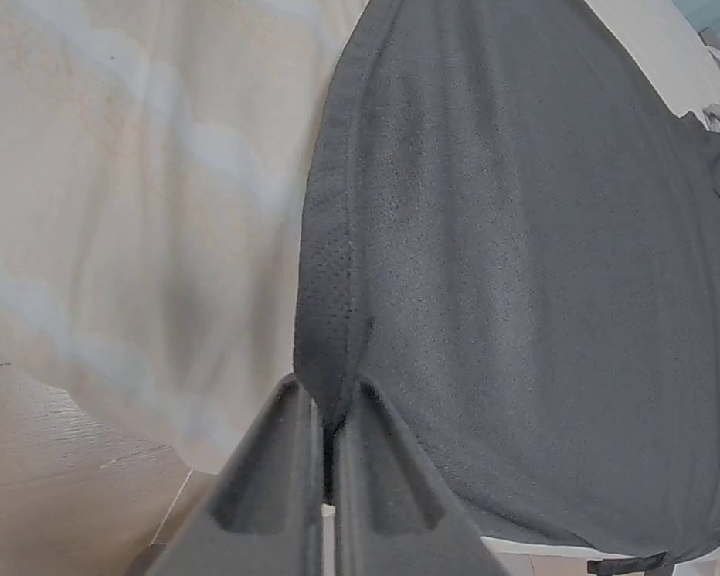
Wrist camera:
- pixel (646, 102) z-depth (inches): 12.5
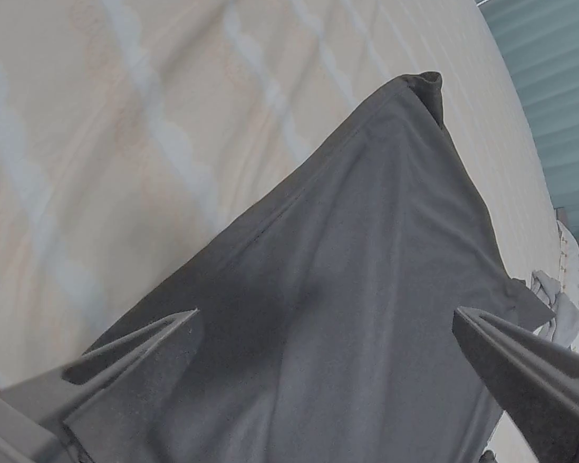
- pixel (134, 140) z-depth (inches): 4.8
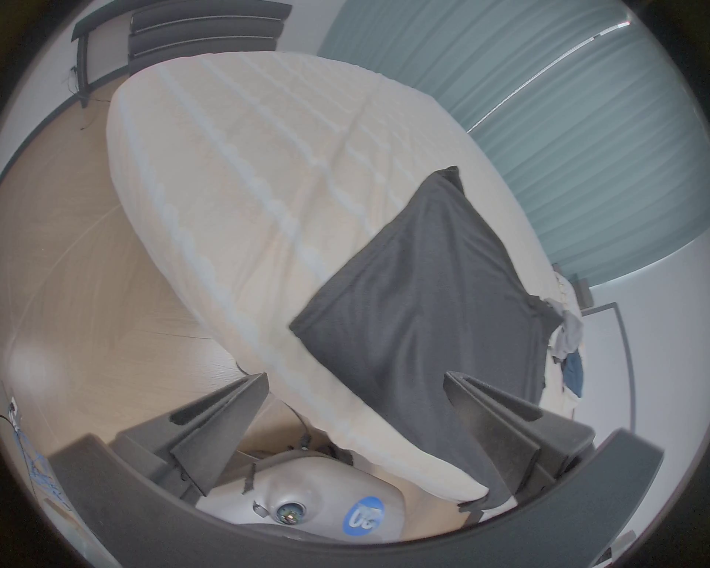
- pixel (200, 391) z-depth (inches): 14.0
